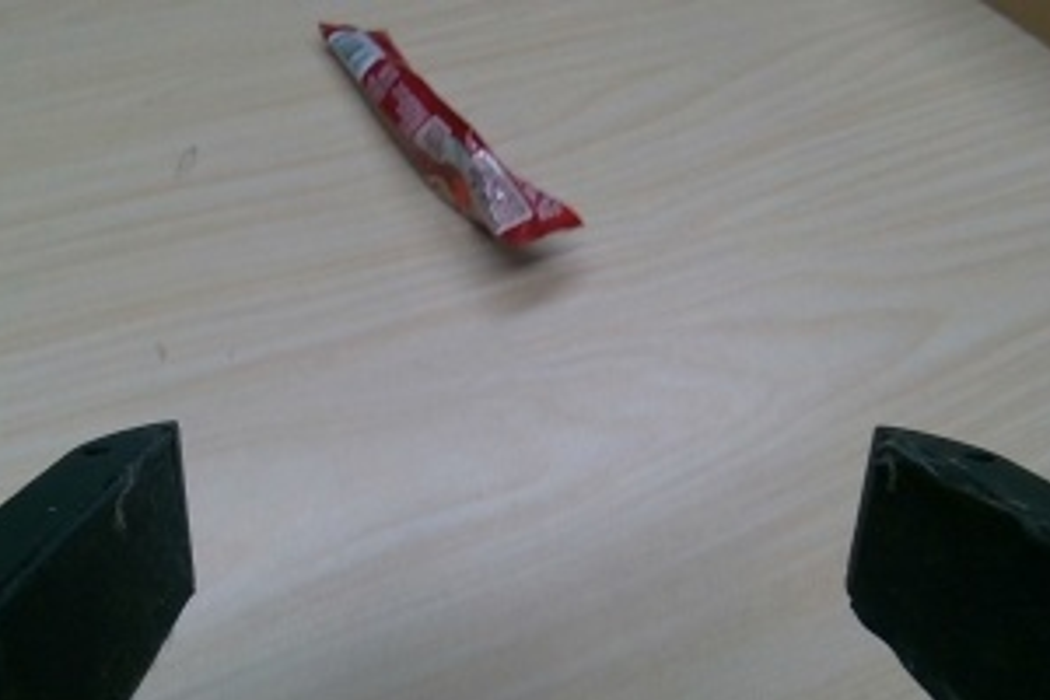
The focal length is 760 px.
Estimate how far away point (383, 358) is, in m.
0.206
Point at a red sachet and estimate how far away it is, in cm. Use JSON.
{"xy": [449, 138], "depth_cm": 22.3}
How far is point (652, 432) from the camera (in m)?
0.193
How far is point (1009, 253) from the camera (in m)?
0.229
